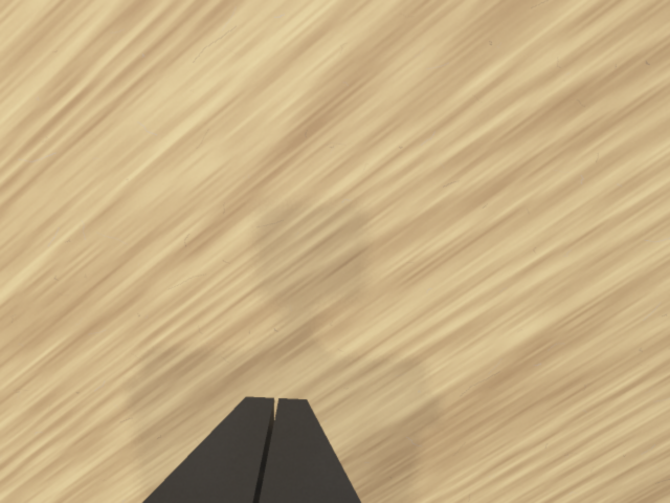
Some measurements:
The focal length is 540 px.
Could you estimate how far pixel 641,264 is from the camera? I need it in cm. ~21.6 centimeters
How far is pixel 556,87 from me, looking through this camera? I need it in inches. ~7.7 inches
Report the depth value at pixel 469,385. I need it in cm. ~23.2 centimeters
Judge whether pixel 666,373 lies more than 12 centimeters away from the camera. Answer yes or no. Yes
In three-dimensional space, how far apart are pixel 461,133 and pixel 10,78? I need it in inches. ~6.5 inches
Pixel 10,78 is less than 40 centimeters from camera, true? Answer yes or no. Yes
